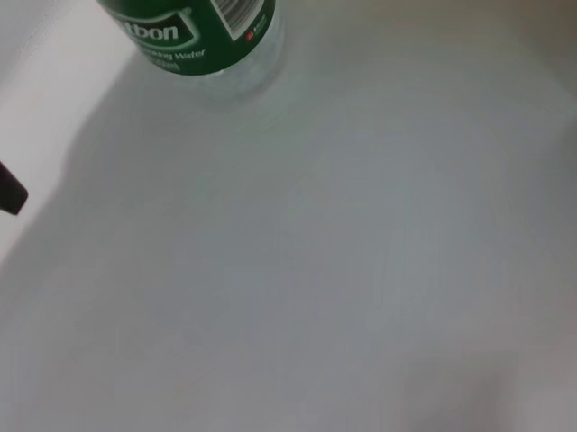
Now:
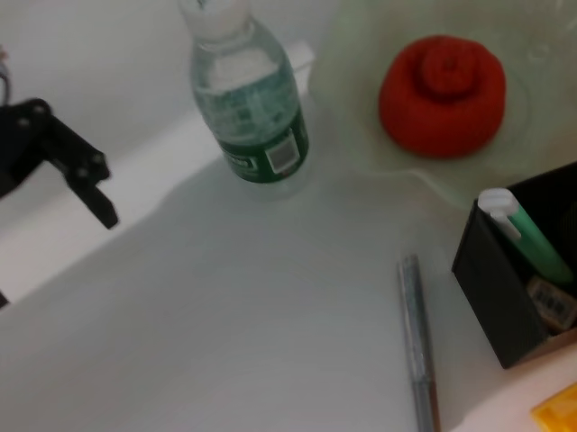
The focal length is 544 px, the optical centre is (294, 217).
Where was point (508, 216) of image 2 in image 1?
out of view
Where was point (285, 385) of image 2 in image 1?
[377, 396]
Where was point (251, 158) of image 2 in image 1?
[181, 14]
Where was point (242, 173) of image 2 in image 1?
[173, 60]
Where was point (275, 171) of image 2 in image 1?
[232, 34]
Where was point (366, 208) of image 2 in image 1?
[399, 60]
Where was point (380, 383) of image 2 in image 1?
[541, 338]
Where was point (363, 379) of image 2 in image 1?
[508, 340]
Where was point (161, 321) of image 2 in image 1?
[128, 359]
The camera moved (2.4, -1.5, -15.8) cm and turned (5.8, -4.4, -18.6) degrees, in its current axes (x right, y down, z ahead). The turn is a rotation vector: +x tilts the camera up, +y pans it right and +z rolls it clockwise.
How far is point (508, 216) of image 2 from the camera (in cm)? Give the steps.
Same point in image 1: out of view, so can't triangulate
Estimated depth ≈ 25.7 cm
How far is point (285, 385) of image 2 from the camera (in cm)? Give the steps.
Same point in image 1: (377, 396)
Lens distortion: small
Corrected for the turn = (377, 396) rotated by (-5.8, 4.4, 18.6) degrees = (350, 486)
Disparity in y = 486 − 385 = 101 px
Pixels from centre = 486 − 217 = 269 px
Depth = (focal length × move down − pixels from centre × move ahead) ÷ disparity = (544 × (-1.5) − 269 × (-15.8)) ÷ 101 = (-816 − (-4250.2)) ÷ 101 = 3434.2 ÷ 101 = 34.0 cm
